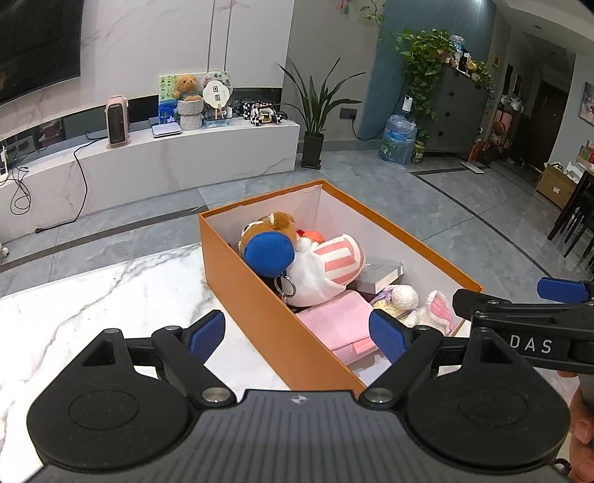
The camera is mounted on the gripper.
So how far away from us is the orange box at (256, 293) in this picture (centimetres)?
25.6cm.
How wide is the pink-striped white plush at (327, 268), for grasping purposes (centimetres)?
4.7cm.
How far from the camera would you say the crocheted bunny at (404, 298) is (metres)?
0.298m.
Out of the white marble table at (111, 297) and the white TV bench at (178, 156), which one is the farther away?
The white TV bench.
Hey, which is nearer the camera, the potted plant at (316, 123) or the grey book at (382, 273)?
The grey book.
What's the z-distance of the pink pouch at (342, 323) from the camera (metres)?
0.294m.
